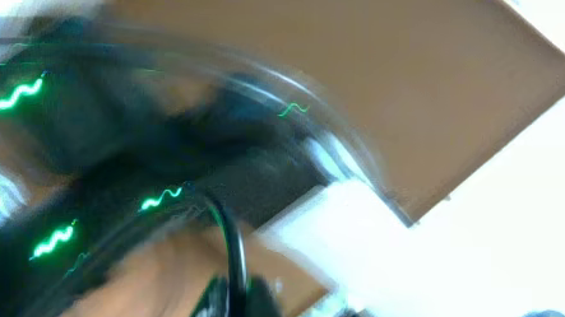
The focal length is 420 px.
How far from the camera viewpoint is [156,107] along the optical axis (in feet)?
0.664

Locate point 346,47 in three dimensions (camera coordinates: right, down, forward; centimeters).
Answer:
(12.3, -21.8, 82.1)

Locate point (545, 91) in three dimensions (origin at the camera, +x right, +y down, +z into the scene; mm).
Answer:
(451, -117, 748)

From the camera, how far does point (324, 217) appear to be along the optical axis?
23.0 centimetres

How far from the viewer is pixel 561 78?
73.6 cm

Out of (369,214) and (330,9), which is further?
(330,9)

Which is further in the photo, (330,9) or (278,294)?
(278,294)

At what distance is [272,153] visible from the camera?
7.61 inches

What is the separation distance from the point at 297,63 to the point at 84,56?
2.290 ft

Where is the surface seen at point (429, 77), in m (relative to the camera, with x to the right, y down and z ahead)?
(0.272, -0.153, 0.794)

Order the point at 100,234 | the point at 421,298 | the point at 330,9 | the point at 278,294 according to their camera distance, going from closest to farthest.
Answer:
the point at 100,234, the point at 421,298, the point at 330,9, the point at 278,294

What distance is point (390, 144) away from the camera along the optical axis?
0.843 m

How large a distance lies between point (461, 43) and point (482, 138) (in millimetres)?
177

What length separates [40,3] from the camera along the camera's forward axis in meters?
0.749

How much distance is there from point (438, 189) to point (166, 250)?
22.28 inches

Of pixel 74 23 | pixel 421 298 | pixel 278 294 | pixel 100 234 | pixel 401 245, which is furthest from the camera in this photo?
pixel 278 294

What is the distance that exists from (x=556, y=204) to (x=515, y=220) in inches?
4.70

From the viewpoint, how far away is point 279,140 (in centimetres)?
19.5

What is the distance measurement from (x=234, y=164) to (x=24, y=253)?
0.117 metres

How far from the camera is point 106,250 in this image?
20.5cm

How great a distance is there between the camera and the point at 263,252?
3.306 feet

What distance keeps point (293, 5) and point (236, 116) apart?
0.697 metres

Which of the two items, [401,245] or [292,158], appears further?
[401,245]
